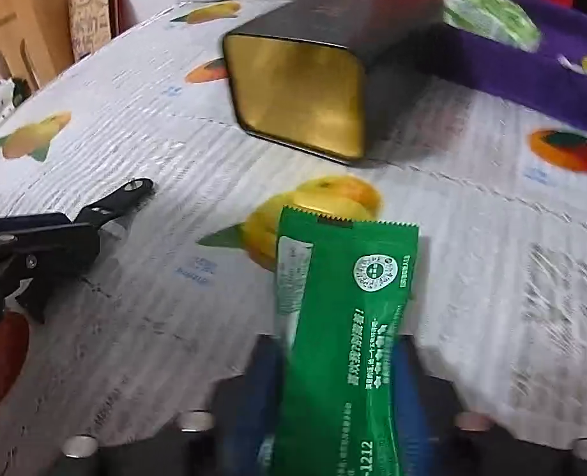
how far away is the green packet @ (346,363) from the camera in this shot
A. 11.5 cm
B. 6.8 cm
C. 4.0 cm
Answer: A.
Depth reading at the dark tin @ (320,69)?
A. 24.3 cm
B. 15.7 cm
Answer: B.
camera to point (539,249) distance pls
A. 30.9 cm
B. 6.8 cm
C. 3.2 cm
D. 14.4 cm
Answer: D.
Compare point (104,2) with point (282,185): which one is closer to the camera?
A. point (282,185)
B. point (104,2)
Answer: A.
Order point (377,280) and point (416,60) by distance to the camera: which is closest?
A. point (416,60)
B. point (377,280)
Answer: B.
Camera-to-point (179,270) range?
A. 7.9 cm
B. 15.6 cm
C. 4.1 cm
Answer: B.
